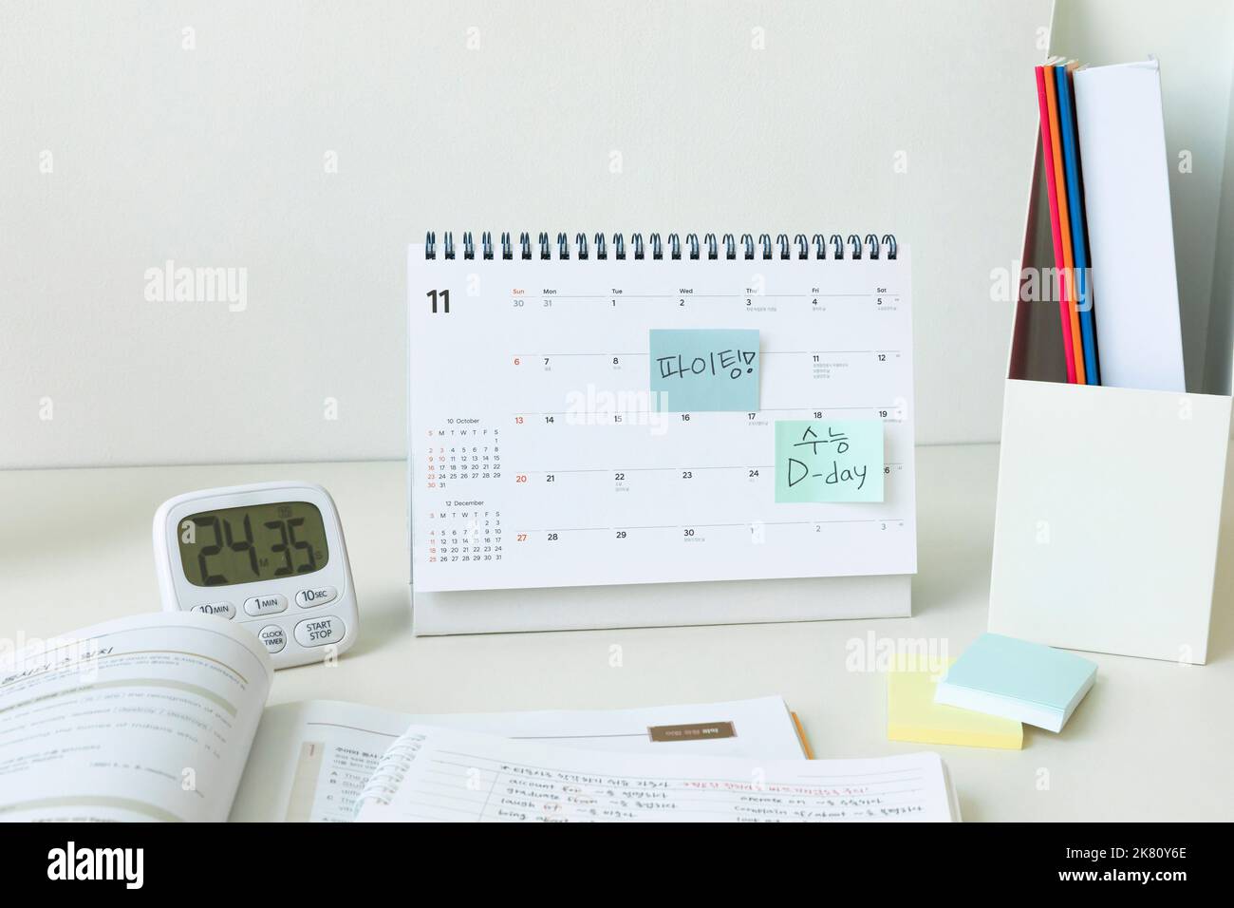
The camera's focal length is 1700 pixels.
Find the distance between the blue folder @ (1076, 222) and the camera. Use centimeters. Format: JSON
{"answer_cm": 84.0}

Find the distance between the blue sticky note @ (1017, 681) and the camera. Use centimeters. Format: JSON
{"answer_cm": 77.9}

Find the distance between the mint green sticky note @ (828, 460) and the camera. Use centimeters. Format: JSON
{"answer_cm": 87.9}

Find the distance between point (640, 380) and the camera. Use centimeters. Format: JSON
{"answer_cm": 87.3}

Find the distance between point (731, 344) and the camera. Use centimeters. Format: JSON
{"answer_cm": 87.4}

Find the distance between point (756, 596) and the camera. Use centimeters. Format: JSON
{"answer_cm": 88.0}

